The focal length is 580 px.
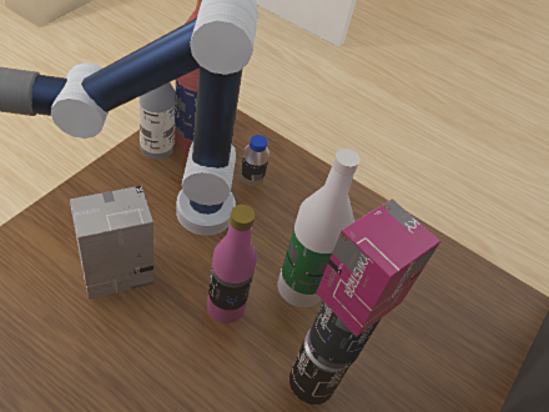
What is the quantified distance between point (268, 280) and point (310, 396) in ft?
0.68

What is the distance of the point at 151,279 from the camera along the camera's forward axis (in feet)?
2.90

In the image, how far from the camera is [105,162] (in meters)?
1.04

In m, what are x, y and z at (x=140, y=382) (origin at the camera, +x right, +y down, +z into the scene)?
(-0.187, 0.247, 0.796)

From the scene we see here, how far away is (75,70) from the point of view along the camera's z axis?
827mm

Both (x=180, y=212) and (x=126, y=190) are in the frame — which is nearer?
(x=126, y=190)

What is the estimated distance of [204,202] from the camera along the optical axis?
36.03 inches

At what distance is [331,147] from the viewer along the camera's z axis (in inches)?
82.00

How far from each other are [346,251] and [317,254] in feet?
0.78

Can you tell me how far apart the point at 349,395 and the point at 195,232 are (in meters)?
0.35

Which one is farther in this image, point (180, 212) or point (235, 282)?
point (180, 212)

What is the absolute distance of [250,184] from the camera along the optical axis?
1.06 m

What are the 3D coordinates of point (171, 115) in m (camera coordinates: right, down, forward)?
(-0.182, -0.160, 1.003)

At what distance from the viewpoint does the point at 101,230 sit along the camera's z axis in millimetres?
752

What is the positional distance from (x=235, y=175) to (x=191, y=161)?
0.19 metres

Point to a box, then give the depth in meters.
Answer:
(374, 265), 0.541 meters

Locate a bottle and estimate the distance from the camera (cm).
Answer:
(157, 121), 99.3 cm

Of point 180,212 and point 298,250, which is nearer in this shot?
point 298,250

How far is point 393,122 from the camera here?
2.22 metres
